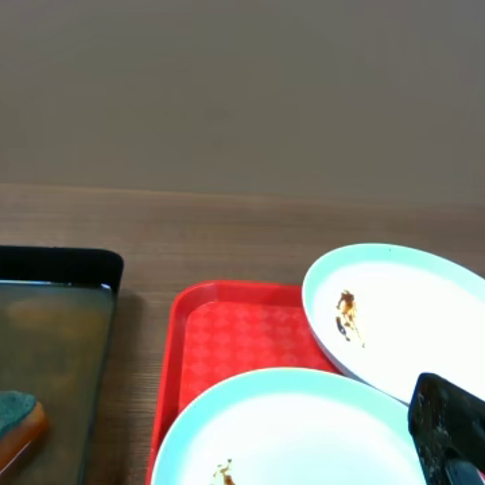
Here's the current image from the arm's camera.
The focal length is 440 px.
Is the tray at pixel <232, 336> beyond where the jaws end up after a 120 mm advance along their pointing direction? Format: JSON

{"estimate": true}

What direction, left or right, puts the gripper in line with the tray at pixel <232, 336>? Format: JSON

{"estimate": "right"}

